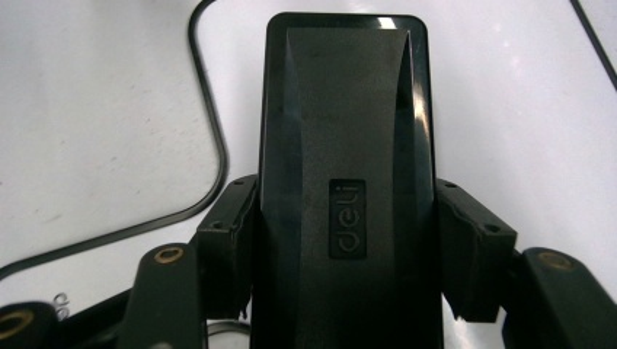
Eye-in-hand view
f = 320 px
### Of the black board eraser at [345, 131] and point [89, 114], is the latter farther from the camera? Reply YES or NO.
YES.

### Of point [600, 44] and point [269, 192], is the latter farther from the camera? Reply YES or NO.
NO.

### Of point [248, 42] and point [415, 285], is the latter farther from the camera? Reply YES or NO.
NO.

